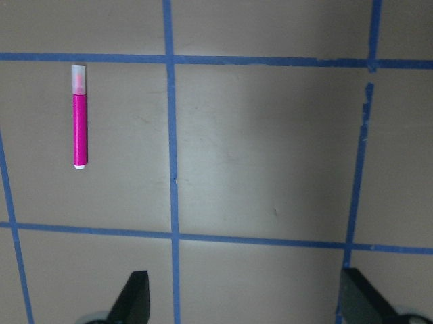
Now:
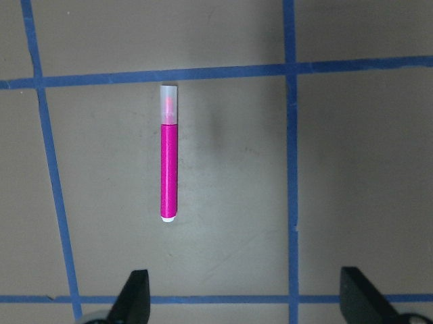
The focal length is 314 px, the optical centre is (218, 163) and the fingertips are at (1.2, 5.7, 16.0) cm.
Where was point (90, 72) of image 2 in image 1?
[22, 51]
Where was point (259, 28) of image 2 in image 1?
[145, 26]
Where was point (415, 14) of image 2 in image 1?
[260, 25]
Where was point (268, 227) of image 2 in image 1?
[156, 178]
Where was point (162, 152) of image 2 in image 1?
[74, 116]
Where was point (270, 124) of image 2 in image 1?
[156, 100]
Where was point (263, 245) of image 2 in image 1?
[152, 191]
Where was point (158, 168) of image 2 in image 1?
[71, 127]
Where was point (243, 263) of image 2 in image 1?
[138, 205]
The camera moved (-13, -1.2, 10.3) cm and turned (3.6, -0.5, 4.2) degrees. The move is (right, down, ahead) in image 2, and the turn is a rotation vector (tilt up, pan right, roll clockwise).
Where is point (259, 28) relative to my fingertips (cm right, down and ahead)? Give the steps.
In image 1: (145, 26)
Lens distortion: small
Corrected for the turn = (145, 26) rotated by (-3.6, 0.5, -4.2) degrees = (141, 55)
Shift in x = 141 - 259 = -118 px
Pixels from centre = 141 - 218 = -77 px
Depth = (focal length * move right - pixels from centre * move ahead) / shift = (314 * (-13) - (-77) * 10.3) / (-118) = (-4082 - (-793.1)) / (-118) = -3288.9 / (-118) = 27.9 cm
Right of the camera = (x - centre x) * depth / focal length = (259 - 218) * 27.9 / 314 = 3.6 cm
Down from the camera = (y - centre y) * depth / focal length = (28 - 163) * 27.9 / 314 = -12.0 cm
Offset = (right, down, depth) - fingertips = (3.6, -12.0, 27.9) - (1.2, 5.7, 16.0) = (2.4, -17.7, 11.9) cm
Would the fingertips close on that exact spot? no
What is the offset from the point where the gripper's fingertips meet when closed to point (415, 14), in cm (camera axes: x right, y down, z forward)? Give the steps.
In image 1: (260, 25)
Lens distortion: small
Corrected for the turn = (260, 25) rotated by (-3.6, 0.5, -4.2) degrees = (252, 45)
Shift in x = 252 - 415 = -163 px
Pixels from centre = 252 - 218 = 34 px
Depth = (focal length * move right - pixels from centre * move ahead) / shift = (314 * (-13) - 34 * 10.3) / (-163) = (-4082 - 350.2) / (-163) = -4432.2 / (-163) = 27.2 cm
Right of the camera ≈ 17.2 cm
Down from the camera ≈ -13.0 cm
Offset = (right, down, depth) - fingertips = (17.2, -13.0, 27.2) - (1.2, 5.7, 16.0) = (16.0, -18.7, 11.2) cm
Would the fingertips close on that exact spot? no
